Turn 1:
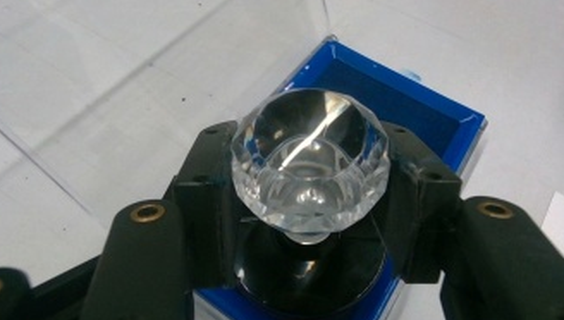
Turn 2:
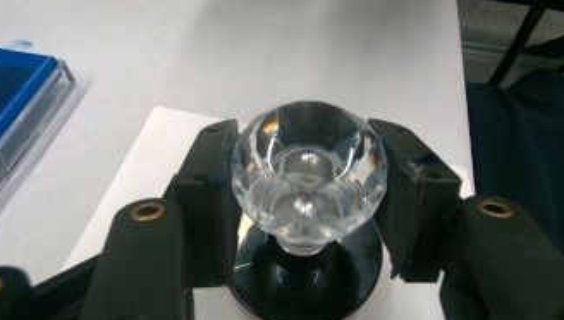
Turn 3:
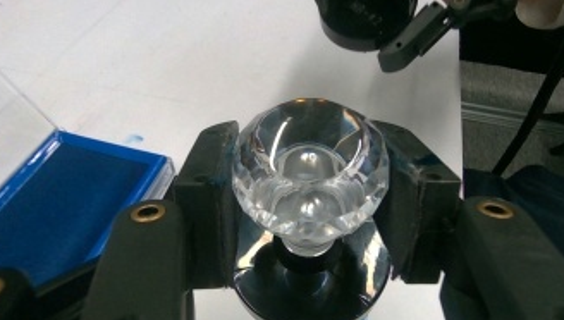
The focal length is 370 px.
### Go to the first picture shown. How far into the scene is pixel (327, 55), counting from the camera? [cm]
Approximately 18 cm.

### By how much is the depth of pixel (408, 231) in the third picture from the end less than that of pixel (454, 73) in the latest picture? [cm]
24 cm.

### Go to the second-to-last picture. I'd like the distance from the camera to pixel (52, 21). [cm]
Approximately 21 cm.

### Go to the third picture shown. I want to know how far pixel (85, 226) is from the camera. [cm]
Approximately 21 cm.

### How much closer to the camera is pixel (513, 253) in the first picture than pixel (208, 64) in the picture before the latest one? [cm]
13 cm.

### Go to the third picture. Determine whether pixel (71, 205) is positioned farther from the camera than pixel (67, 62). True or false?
False.

